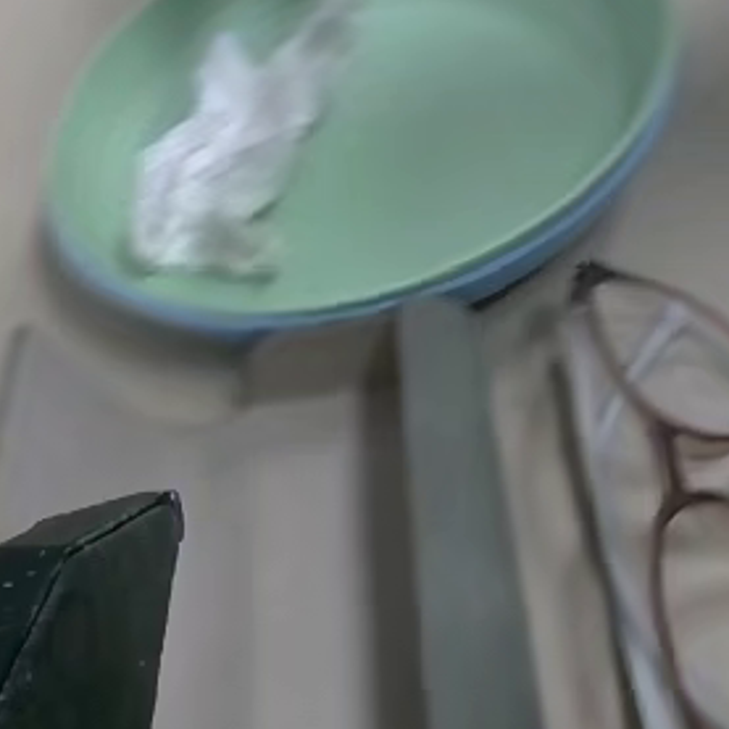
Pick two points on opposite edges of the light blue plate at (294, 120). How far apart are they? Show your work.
Real size ≈ 18.4 cm
Endpoints: (53, 162), (676, 54)
Size in the image = √((676 - 53)² + (162 - 54)²) = 632 px
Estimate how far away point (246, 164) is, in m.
0.318
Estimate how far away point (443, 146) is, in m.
0.309
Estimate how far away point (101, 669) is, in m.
0.080
